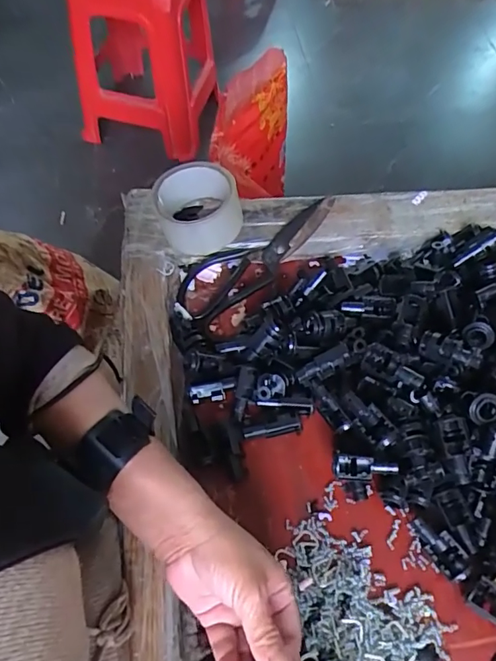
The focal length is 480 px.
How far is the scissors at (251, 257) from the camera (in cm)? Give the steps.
Opposite edges: (185, 321), (328, 197)
Actual size across the line of sight ≈ 19.8 cm
Size in the image = √((328 - 185)² + (321 - 197)²) = 189 px
Depth = focal length · actual size / size in the image = 480 · 19.8 / 189 = 50.3 cm
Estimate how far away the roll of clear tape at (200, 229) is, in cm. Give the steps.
Opposite edges: (197, 161), (197, 256)
Actual size across the line of sight ≈ 10.0 cm
Size in the image = 256 - 161 = 95 px
Depth = focal length · actual size / size in the image = 480 · 10.0 / 95 = 50.5 cm
